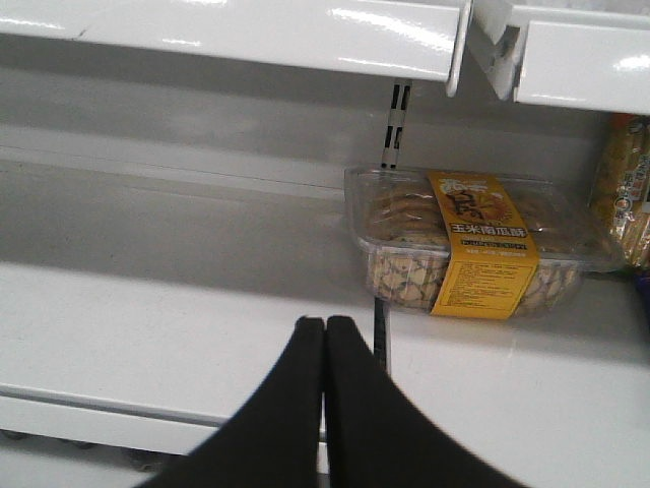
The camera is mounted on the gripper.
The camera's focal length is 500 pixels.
[INFO] which farther pixel 318,412 vs the yellow label located at 467,244: the yellow label located at 467,244
[INFO] range to pixel 594,258: 17.2 inches
[INFO] camera-to-pixel 381,104 distance: 22.9 inches
[INFO] distance from camera to the white shelf located at 153,336: 17.2 inches
[INFO] pixel 108,300 camera depth: 18.4 inches
[INFO] distant one of pixel 90,192, pixel 6,304: pixel 90,192
